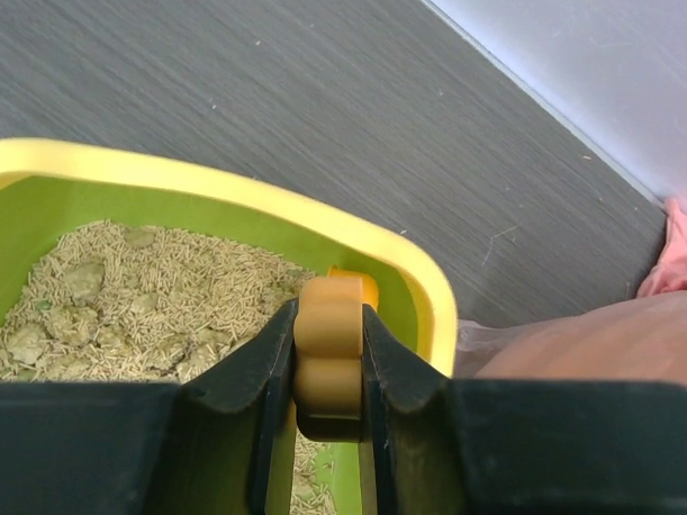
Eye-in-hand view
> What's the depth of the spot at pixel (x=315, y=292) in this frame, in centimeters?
11.4
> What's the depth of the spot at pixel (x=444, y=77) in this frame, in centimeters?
42.3
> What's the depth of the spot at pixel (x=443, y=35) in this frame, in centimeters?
43.2
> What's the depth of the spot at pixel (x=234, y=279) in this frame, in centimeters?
30.9
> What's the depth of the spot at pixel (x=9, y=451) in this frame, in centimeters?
3.0
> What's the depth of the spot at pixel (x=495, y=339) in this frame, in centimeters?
35.1
